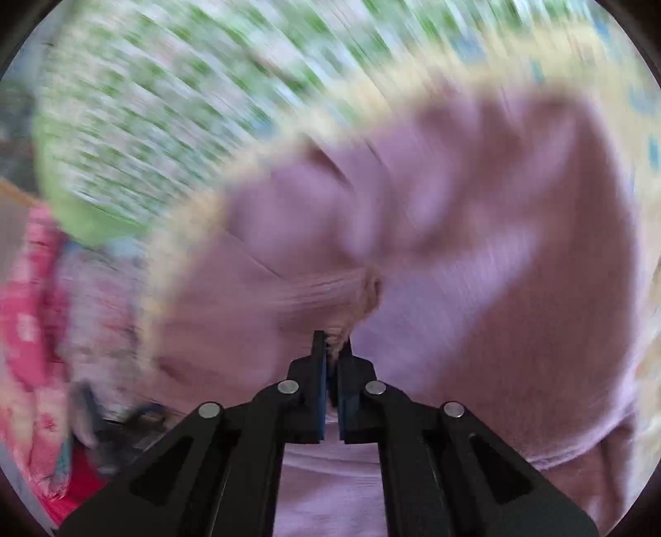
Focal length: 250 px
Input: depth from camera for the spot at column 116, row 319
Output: 16.6 inches
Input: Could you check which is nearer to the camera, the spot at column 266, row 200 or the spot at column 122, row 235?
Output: the spot at column 266, row 200
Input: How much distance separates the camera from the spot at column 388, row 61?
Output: 6.6 inches
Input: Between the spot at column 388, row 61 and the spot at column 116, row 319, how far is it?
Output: 26.0 inches
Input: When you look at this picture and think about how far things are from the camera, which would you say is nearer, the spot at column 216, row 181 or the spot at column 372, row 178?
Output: the spot at column 372, row 178
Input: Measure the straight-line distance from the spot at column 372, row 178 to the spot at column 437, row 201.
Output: 1.9 inches
